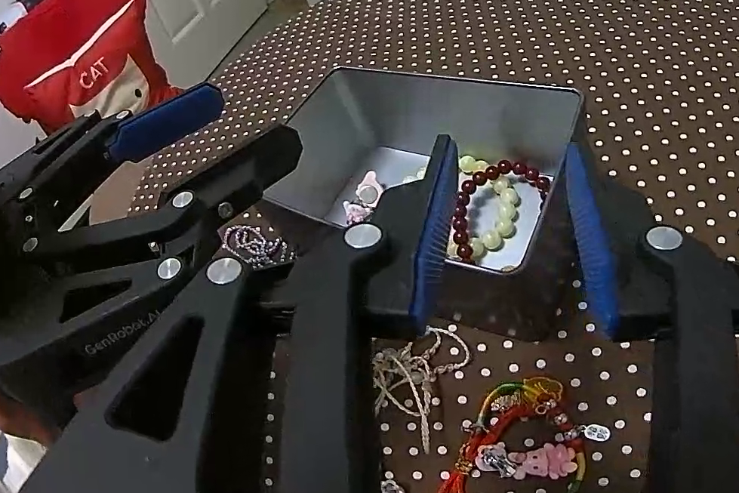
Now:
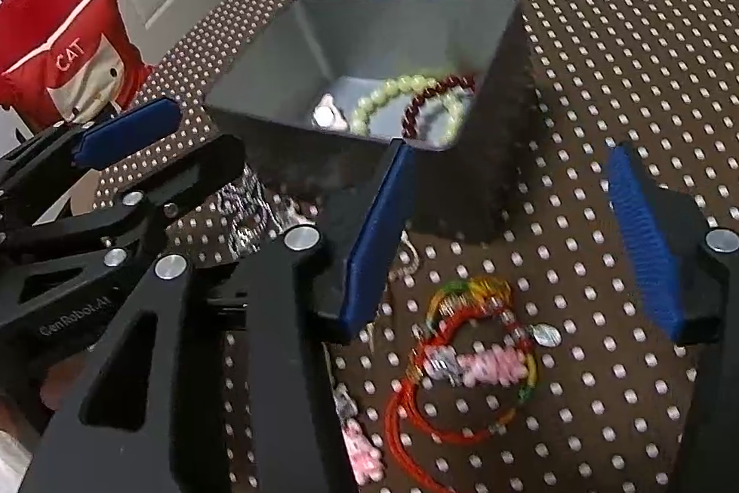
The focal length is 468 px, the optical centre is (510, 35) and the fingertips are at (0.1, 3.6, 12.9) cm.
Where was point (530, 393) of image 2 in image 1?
[579, 487]
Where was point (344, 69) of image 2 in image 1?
[388, 140]
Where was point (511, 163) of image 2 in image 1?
[565, 258]
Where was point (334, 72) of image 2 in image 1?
[376, 143]
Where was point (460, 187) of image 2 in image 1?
[512, 282]
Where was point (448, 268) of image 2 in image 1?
[500, 364]
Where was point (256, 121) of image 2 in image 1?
[286, 209]
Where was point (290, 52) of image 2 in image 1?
[330, 124]
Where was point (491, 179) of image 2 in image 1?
[545, 273]
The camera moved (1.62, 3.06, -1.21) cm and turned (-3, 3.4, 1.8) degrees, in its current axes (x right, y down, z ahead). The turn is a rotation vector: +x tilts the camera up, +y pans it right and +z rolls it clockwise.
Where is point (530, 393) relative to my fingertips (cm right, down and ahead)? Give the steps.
In image 1: (579, 487)
Lens distortion: too large to triangulate
Estimated depth ≈ 13.0 cm
Right of the camera ≈ 0.7 cm
Down from the camera ≈ 12.8 cm
From the fingertips = (right, down, depth) - fingertips = (0.7, 12.8, 13.0) - (0.1, 3.6, 12.9) = (0.6, 9.2, 0.1) cm
Between the fingers? no
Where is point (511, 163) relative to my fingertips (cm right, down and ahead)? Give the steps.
In image 1: (565, 258)
Lens distortion: too large to triangulate
Estimated depth ≈ 20.4 cm
Right of the camera = (x - centre x) · depth / focal length = (511 - 510) · 20.4 / 468 = 0.0 cm
Down from the camera = (y - centre y) · depth / focal length = (163 - 35) · 20.4 / 468 = 5.6 cm
From the fingertips = (right, down, depth) - fingertips = (0.0, 5.6, 20.4) - (0.1, 3.6, 12.9) = (-0.1, 2.0, 7.5) cm
Between the fingers? no
